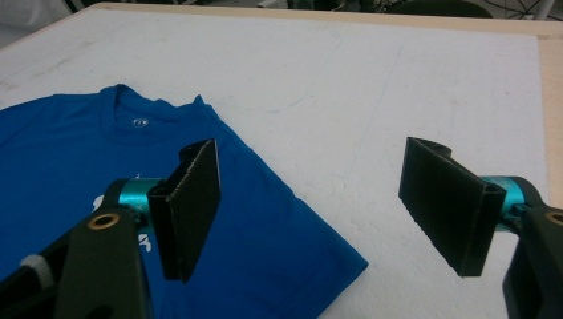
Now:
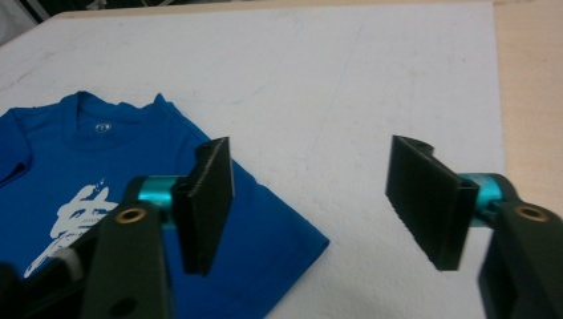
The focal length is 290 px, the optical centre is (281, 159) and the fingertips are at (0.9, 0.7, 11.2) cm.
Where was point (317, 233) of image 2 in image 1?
[356, 254]
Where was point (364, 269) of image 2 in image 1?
[402, 296]
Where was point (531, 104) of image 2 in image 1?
out of view
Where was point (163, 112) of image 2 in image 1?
[202, 114]
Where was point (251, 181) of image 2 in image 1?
[289, 193]
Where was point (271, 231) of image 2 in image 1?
[308, 247]
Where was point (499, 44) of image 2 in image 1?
[544, 80]
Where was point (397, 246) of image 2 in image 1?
[435, 276]
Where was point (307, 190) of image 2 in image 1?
[344, 209]
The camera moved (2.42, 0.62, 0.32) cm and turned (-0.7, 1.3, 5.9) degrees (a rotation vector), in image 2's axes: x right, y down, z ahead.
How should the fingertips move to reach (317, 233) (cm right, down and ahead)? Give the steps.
Same point in image 1: (356, 254)
Lens distortion: small
Corrected for the turn = (356, 254) rotated by (0.7, -1.3, -5.9) degrees = (358, 242)
Parallax in x = 358 − 317 = 41 px
Pixels from centre = 358 − 281 = 77 px
Depth = (focal length × move right − pixels from centre × move ahead) ÷ parallax = (290 × 2.42 − 77 × 0.32) ÷ 41 = (701.8 − 24.64) ÷ 41 = 677.16 ÷ 41 = 16.5 cm
Right of the camera = (x − centre x) × depth ÷ focal length = (317 − 281) × 16.5 ÷ 290 = 2.0 cm
Down from the camera = (y − centre y) × depth ÷ focal length = (233 − 159) × 16.5 ÷ 290 = 4.2 cm
From the fingertips = (right, down, depth) − fingertips = (2.0, 4.2, 16.5) − (0.9, 0.7, 11.2) = (1.1, 3.5, 5.3) cm
If I closed now, would that point be between the fingertips? no
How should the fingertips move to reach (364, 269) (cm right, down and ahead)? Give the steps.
Same point in image 1: (402, 296)
Lens distortion: small
Corrected for the turn = (402, 296) rotated by (0.7, -1.3, -5.9) degrees = (407, 278)
Parallax in x = 407 − 364 = 43 px
Pixels from centre = 407 − 281 = 126 px
Depth = (focal length × move right − pixels from centre × move ahead) ÷ parallax = (290 × 2.42 − 126 × 0.32) ÷ 43 = (701.8 − 40.32) ÷ 43 = 661.48 ÷ 43 = 15.4 cm
Right of the camera = (x − centre x) × depth ÷ focal length = (364 − 281) × 15.4 ÷ 290 = 4.4 cm
Down from the camera = (y − centre y) × depth ÷ focal length = (269 − 159) × 15.4 ÷ 290 = 5.8 cm
From the fingertips = (right, down, depth) − fingertips = (4.4, 5.8, 15.4) − (0.9, 0.7, 11.2) = (3.5, 5.1, 4.2) cm
If I closed now, would that point be between the fingertips? no
